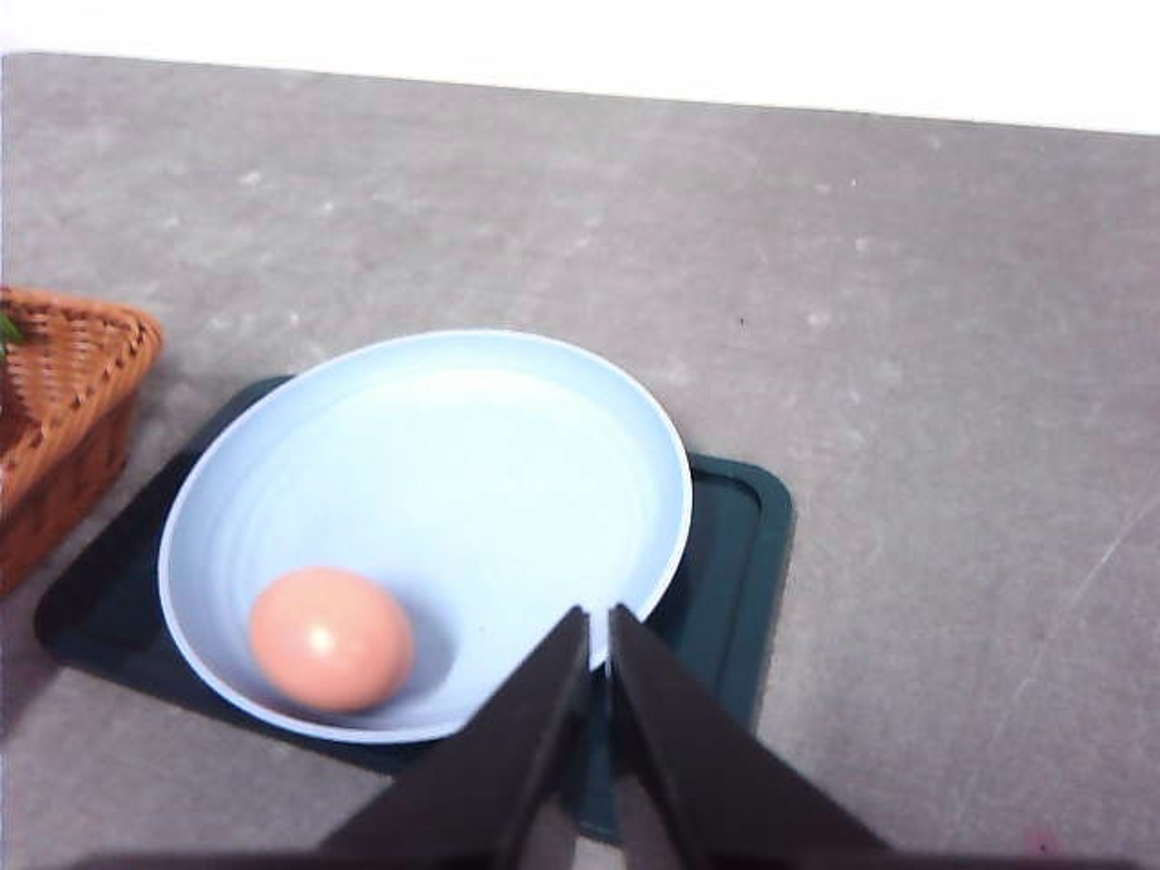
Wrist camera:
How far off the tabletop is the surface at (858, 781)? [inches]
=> 0.0
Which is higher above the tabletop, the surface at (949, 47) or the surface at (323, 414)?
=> surface at (949, 47)
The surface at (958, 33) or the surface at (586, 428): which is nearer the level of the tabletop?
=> surface at (586, 428)
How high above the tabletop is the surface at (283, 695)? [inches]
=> 0.6
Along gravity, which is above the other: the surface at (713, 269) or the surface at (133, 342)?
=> surface at (133, 342)
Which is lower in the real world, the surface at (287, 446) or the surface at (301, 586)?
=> surface at (287, 446)
